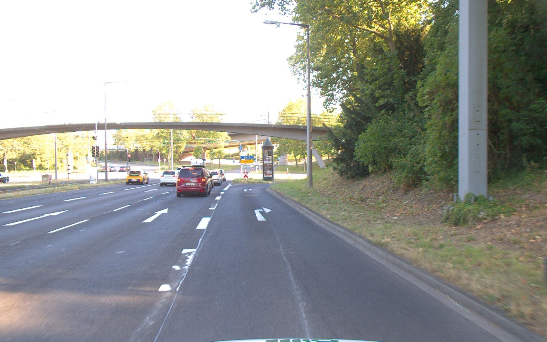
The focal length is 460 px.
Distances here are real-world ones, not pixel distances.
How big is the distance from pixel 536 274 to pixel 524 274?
0.60 ft

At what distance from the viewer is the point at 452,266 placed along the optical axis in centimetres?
615

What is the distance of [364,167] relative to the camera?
23921 mm

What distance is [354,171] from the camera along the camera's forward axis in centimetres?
2383

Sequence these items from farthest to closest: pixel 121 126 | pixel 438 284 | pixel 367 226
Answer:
pixel 121 126, pixel 367 226, pixel 438 284

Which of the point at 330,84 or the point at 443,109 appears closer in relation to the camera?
the point at 443,109

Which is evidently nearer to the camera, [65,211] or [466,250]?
[466,250]

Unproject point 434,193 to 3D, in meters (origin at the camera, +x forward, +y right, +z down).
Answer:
(14.05, 4.78, 0.72)

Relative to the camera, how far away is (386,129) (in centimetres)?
2027

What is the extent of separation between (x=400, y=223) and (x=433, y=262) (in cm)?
459

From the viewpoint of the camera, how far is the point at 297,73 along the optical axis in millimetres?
46571

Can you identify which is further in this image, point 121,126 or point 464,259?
point 121,126

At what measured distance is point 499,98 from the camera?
42.5 feet

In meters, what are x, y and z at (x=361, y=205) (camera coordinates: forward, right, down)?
(16.12, 2.94, 1.26)

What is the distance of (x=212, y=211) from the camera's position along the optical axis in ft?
55.3

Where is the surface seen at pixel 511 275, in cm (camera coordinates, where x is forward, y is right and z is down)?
(573, 291, 127)

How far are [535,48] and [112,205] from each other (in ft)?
55.3

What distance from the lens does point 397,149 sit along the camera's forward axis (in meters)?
18.2

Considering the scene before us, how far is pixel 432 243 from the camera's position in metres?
7.94

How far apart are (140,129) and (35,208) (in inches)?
1326

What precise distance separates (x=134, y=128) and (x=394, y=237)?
49.3m

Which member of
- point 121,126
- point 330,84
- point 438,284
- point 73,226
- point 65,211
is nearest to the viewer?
point 438,284

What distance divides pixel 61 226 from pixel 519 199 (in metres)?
11.7
